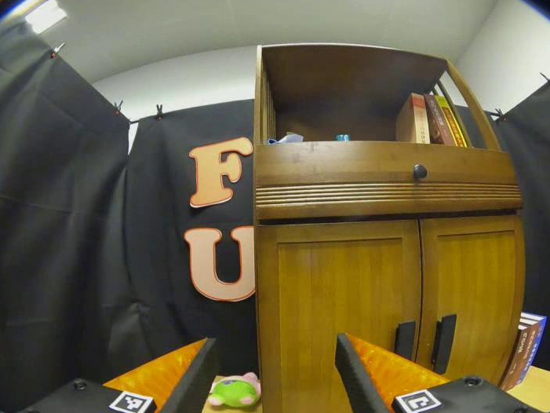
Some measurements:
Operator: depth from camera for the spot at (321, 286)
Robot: 37.6 centimetres
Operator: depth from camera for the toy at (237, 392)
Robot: 51.3 centimetres
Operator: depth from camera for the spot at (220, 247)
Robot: 92.9 centimetres
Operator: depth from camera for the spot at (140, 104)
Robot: 133.1 centimetres
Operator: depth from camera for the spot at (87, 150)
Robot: 77.5 centimetres
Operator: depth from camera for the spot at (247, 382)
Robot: 57.5 centimetres
